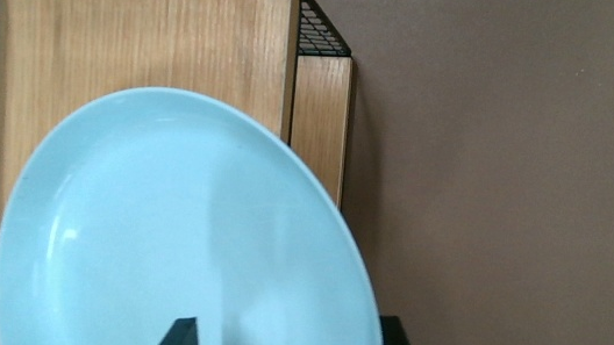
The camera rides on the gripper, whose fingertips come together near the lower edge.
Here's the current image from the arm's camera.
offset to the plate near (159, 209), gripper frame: 2 inches to the left, 2 inches up and 1 inch forward
